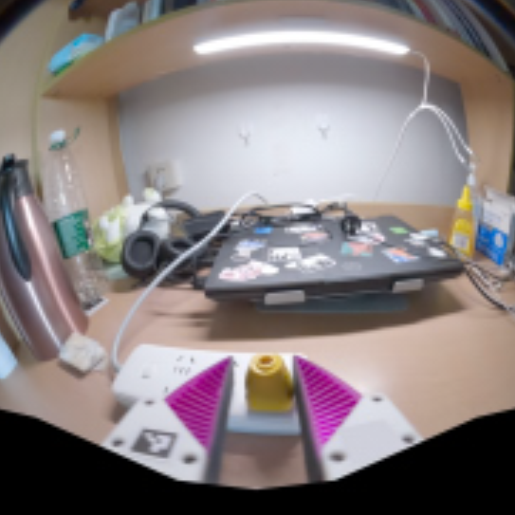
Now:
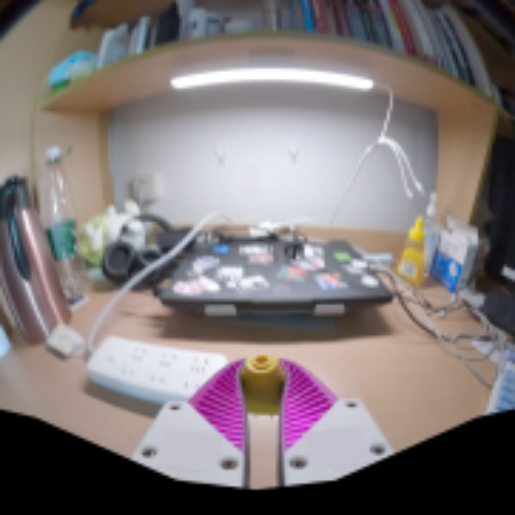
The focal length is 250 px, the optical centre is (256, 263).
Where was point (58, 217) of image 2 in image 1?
[66, 209]
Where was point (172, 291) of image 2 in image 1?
[217, 279]
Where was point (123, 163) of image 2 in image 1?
[137, 153]
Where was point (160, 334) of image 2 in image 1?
[205, 335]
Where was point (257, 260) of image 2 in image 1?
[310, 238]
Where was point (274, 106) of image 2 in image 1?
[298, 81]
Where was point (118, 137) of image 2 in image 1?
[129, 126]
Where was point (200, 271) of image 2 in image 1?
[248, 254]
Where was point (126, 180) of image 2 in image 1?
[141, 171]
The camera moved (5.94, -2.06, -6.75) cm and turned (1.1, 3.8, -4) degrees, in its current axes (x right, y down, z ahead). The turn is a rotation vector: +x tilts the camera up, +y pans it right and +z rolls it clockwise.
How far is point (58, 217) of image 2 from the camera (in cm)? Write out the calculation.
Same point in image 1: (66, 209)
Lens distortion: too large to triangulate
Depth ≈ 36.1 cm
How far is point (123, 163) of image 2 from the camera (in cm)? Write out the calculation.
Same point in image 1: (137, 153)
Lens distortion: too large to triangulate
Depth ≈ 70.9 cm
